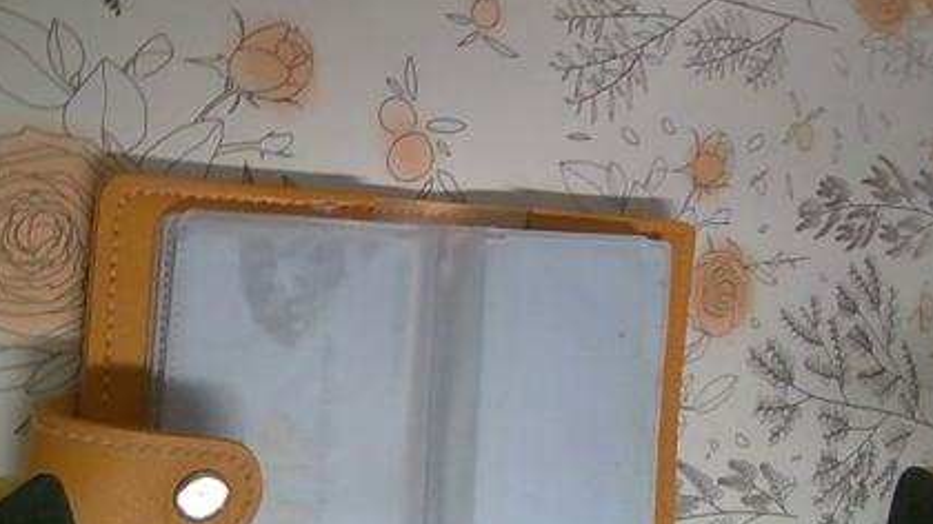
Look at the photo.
Left or right of the claw is the card holder at 427,385? Return JSON.
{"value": "left"}
Along the line the hand is pointing, how far ahead of the fingertips does the card holder at 427,385 lie? In centimeters, please. Return JSON.
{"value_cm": 8.7}
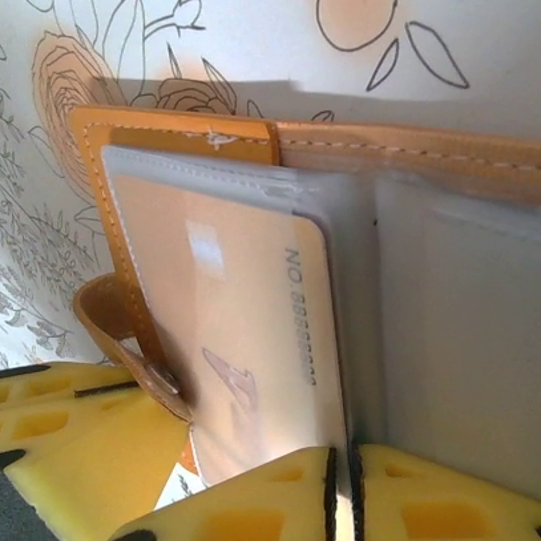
Left or right of the claw is the tan credit card? Return JSON.
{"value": "left"}
Along the line the hand is pointing, how far ahead of the fingertips does the tan credit card lie? In centimeters, please. Return JSON.
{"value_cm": 1.0}
